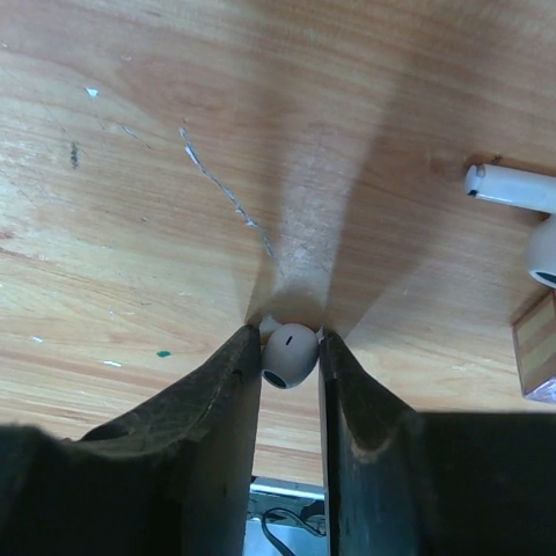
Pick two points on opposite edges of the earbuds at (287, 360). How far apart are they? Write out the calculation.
Actual span ~ 2.0 cm
Opposite edges: (277, 386), (303, 325)
Span in the image = sqrt((303 - 277)**2 + (386 - 325)**2) = 66 px
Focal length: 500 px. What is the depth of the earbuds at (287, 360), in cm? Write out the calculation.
Depth = focal length * actual span / span in the image = 500 * 2.0 / 66 = 15.2 cm
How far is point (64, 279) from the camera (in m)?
0.14
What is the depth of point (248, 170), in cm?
9.6
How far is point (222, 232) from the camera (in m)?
0.11
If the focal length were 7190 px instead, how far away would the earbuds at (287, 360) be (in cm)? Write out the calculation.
Depth = focal length * actual span / span in the image = 7190 * 2.0 / 66 = 217.9 cm
